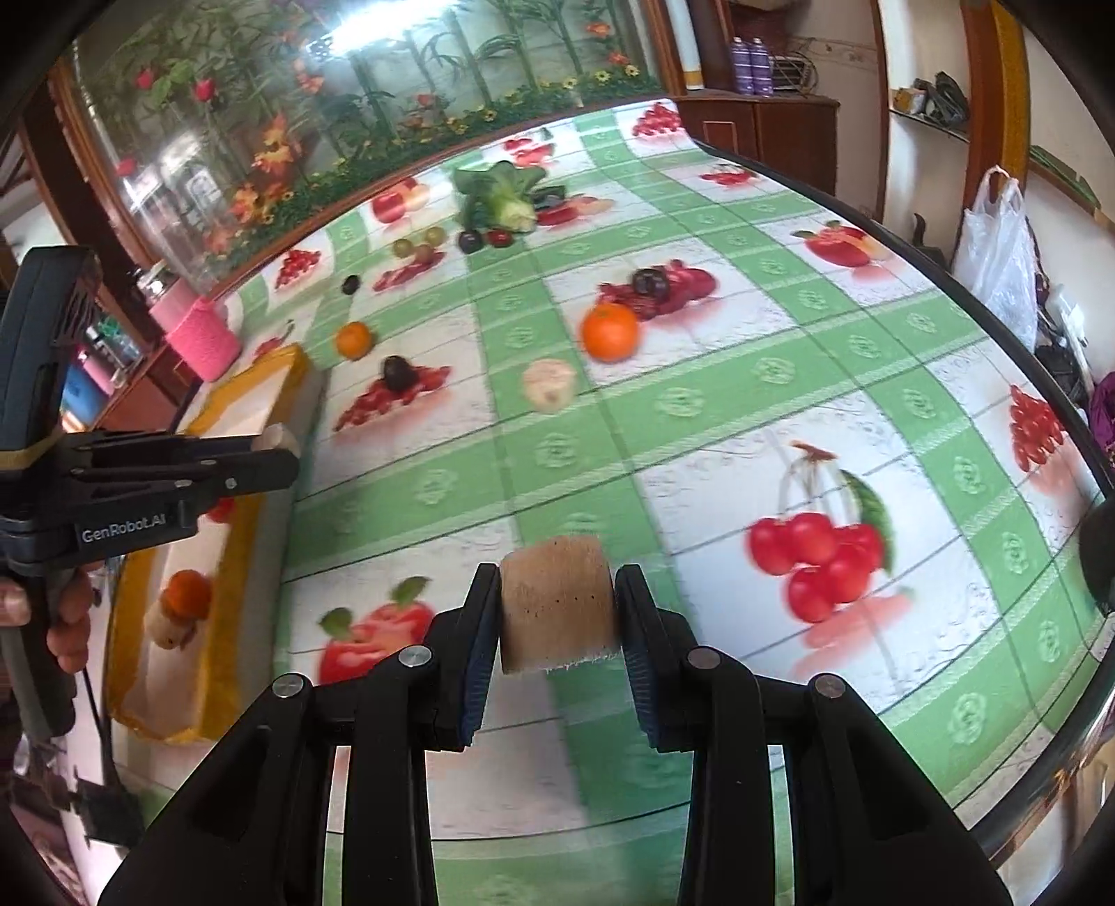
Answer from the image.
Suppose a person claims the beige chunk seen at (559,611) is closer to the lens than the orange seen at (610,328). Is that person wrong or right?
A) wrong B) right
B) right
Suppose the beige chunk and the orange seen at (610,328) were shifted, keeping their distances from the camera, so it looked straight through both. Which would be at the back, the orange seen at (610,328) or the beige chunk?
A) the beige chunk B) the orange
B) the orange
